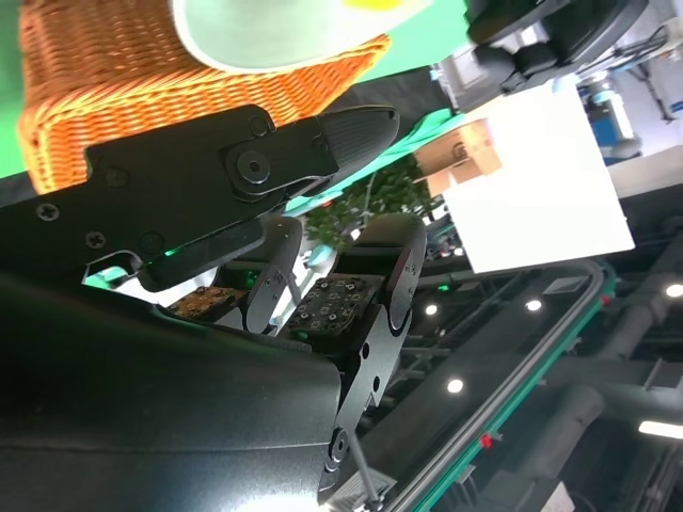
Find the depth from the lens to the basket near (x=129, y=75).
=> 0.24 m.
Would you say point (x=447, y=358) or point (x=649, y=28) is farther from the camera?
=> Point (x=447, y=358).
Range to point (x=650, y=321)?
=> 3.56 m.
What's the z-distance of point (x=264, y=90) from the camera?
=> 0.46 m.
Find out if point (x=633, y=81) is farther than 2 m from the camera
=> Yep.
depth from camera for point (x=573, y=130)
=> 2.11 m.
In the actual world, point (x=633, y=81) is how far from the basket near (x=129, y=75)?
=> 4.72 m.
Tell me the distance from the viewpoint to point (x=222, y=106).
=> 0.43 m.
